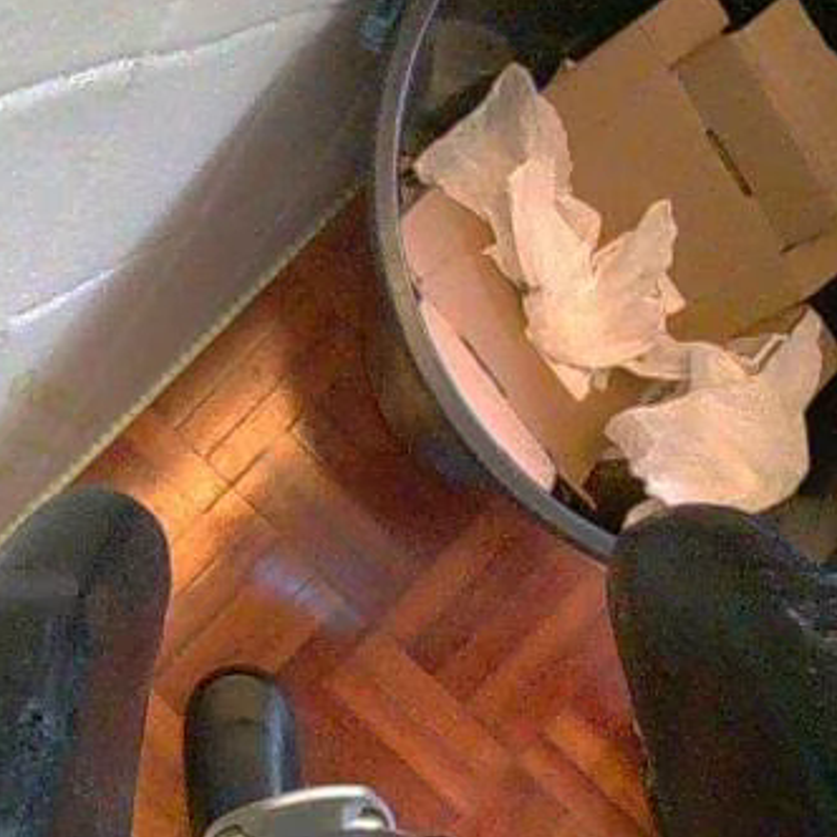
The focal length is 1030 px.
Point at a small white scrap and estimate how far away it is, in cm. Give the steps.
Location: (727, 442)
Opposite edges: (626, 456), (808, 404)
Size in the image = sqrt((808 - 626)^2 + (456 - 404)^2) = 189 px
Actual size: about 8.8 cm
Depth = focal length * actual size / size in the image = 1030 * 8.8 / 189 = 48.0 cm
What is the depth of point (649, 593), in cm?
9.3
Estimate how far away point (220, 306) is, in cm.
55.5
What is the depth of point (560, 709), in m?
0.630
